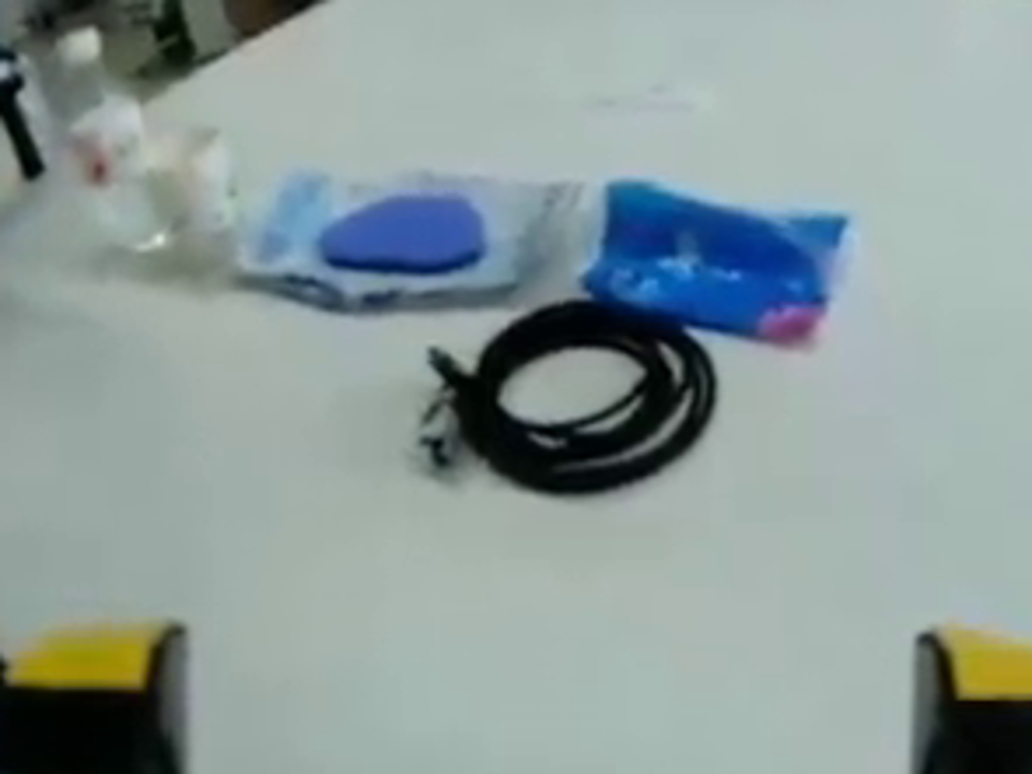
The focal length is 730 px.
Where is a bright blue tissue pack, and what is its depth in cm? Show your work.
Location: (680, 257)
Opposite edges: (601, 244), (832, 282)
Size in the image = sqrt((832 - 601)^2 + (282 - 244)^2) = 234 px
Real size: about 12.4 cm
Distance = focal length * real size / size in the image = 730 * 12.4 / 234 = 38.7 cm
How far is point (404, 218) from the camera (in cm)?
46.0
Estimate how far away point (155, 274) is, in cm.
48.0
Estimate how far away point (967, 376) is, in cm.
30.1
